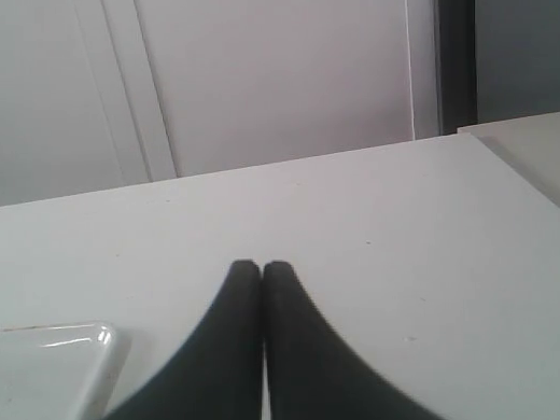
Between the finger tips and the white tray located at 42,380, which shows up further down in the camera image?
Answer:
the white tray located at 42,380
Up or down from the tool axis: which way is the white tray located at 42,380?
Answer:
down
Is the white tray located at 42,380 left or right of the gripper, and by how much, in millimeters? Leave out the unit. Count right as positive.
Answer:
-161
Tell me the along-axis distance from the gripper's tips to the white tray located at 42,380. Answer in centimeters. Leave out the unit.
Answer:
22.6
